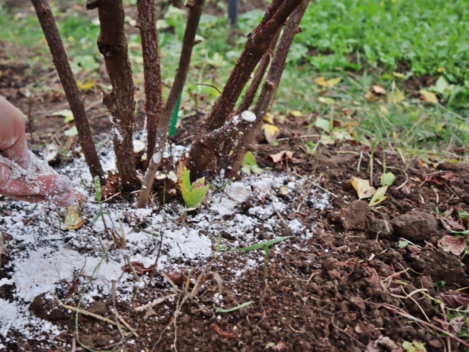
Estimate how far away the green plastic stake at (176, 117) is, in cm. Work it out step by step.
Edges: (180, 93), (173, 136)
Physical size ~ 5.5 cm
Size in pixels = sqrt((180 - 173)**2 + (136 - 93)**2) = 44 px
Focal length ~ 490 px
Distance from the camera = focal length * physical size / size in pixels = 490 * 5.5 / 44 = 61.2 cm
